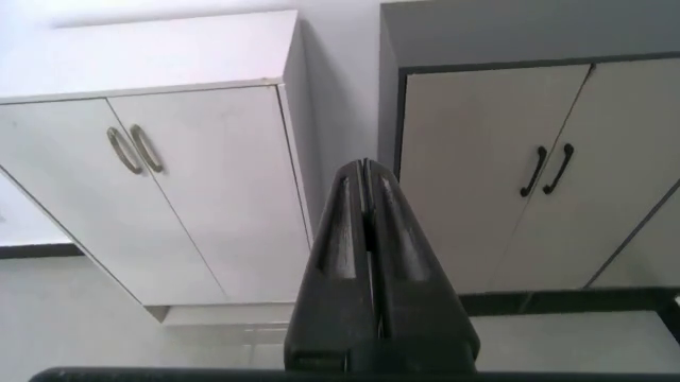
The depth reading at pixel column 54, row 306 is 105.2 centimeters.
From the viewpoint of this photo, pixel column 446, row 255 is 81.2 centimeters away.
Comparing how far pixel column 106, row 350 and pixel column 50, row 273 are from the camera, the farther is pixel column 50, row 273.
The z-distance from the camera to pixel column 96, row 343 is 97.9 centimeters.
